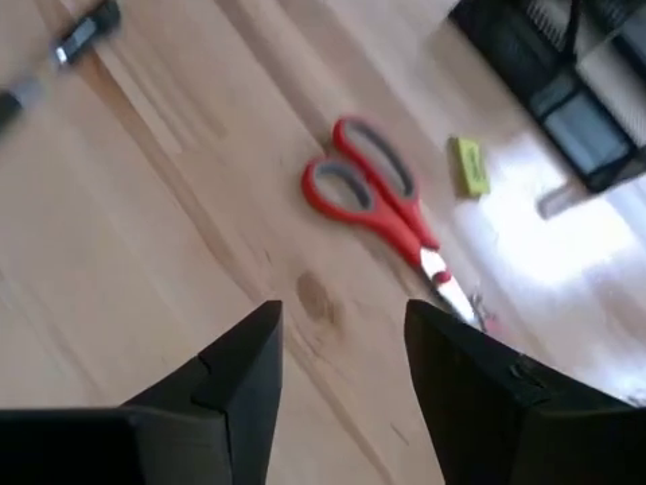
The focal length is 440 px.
Query: my fingertips and the pen at column 20, row 93: how far apart? In cm, please. A rough figure will do.
Result: 21 centimeters
Query: how far is the scissors at column 382, row 202 in front of gripper along the direction its pointing
In cm, please. A rough figure will do.
Result: 16 centimeters
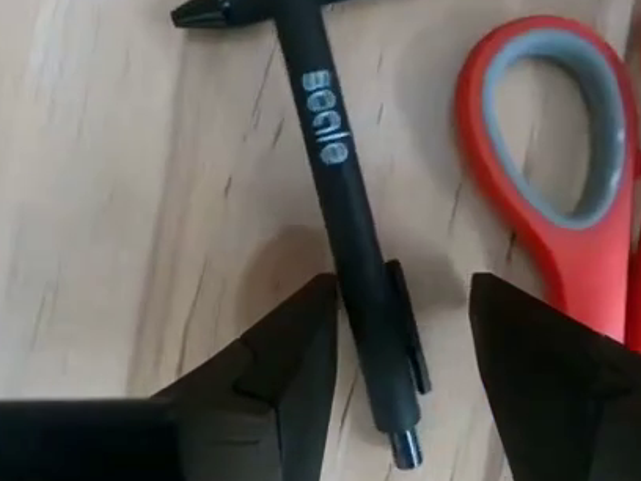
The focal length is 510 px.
Query: my fingertips and the black pen at column 333, row 172: how far apart? In cm, please. A rough figure will do.
Result: 3 centimeters
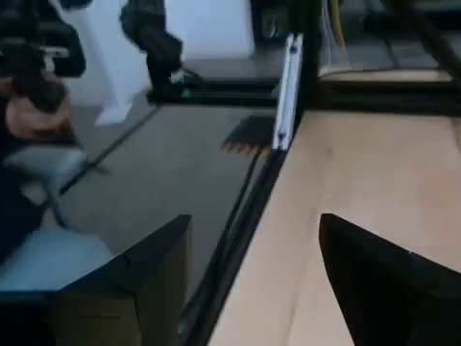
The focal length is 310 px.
Query: my fingertips and the frame rail at column 287, row 86: how far apart? In cm, please. A rough figure will do.
Result: 30 centimeters
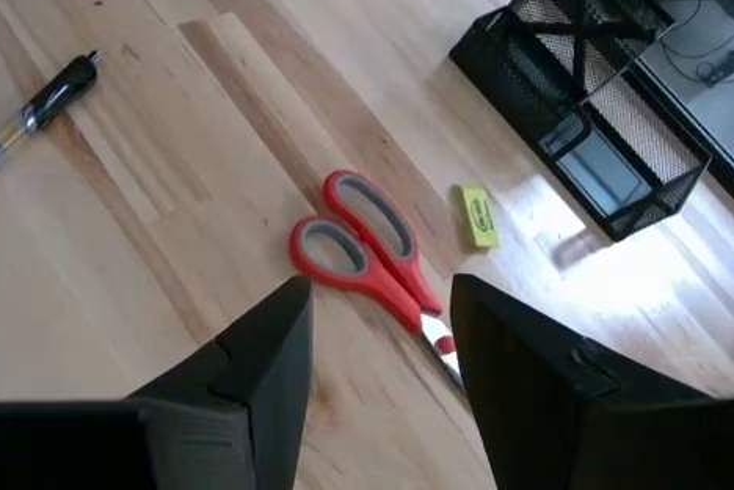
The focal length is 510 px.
Query: my fingertips and the scissors at column 372, row 258: how far apart? In cm, please. A rough figure will do.
Result: 18 centimeters
